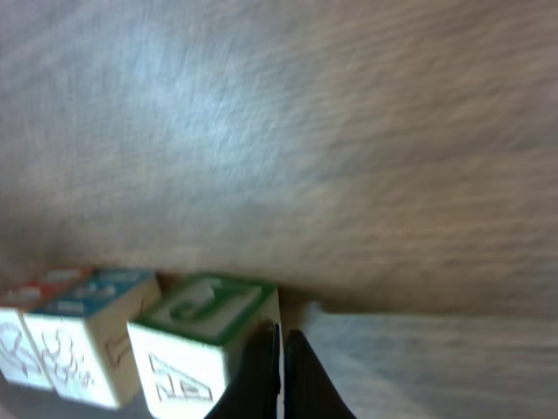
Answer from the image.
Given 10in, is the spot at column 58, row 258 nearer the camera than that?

yep

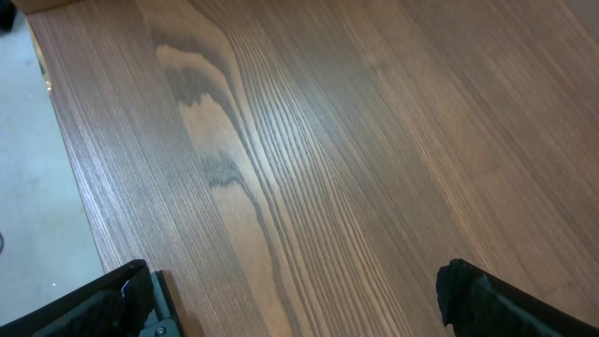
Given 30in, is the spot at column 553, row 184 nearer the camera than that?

yep

